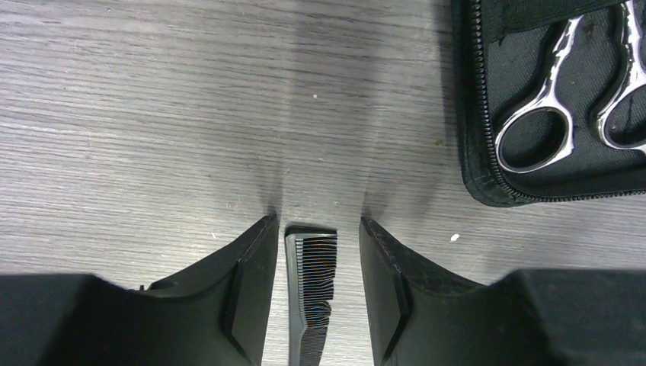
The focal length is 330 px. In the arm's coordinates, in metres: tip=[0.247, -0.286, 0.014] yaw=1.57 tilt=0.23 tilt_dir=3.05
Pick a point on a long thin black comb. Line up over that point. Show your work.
Long thin black comb: pixel (310, 242)
Going straight down, the gripper lands at: (315, 222)
Gap right in the picture ≈ -0.003 m
Gap up in the picture ≈ -0.009 m
Picture right, in the arm's axes = (cos(yaw), sin(yaw)) = (cos(1.57), sin(1.57)) = (0.001, 1.000)
Picture up, in the arm's axes = (-sin(yaw), cos(yaw)) = (-1.000, 0.001)
Move = gap right * picture right + gap up * picture up = -0.003 * (0.001, 1.000) + (-0.009) * (-1.000, 0.001) = (0.009, -0.003) m
Goal = tip + move = (0.247, -0.286) + (0.009, -0.003) = (0.256, -0.289) m
Distance to move = sqrt(0.009^2 + (-0.003)^2) = 0.009 m
Lined up before moving (within 0.02 m)? 0.009 < 0.02, so yes
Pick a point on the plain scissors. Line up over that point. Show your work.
Plain scissors: pixel (544, 102)
Going straight down, the gripper lands at: (315, 222)
Gap right in the picture ≈ 0.069 m
Gap up in the picture ≈ 0.065 m
Picture right, in the arm's axes = (cos(yaw), sin(yaw)) = (cos(1.57), sin(1.57)) = (0.001, 1.000)
Picture up, in the arm's axes = (-sin(yaw), cos(yaw)) = (-1.000, 0.001)
Move = gap right * picture right + gap up * picture up = 0.069 * (0.001, 1.000) + 0.065 * (-1.000, 0.001) = (-0.065, 0.069) m
Goal = tip + move = (0.247, -0.286) + (-0.065, 0.069) = (0.182, -0.217) m
Distance to move = sqrt((-0.065)^2 + 0.069^2) = 0.095 m
Lined up before moving (within 0.02 m)? 0.095 >= 0.02, so no
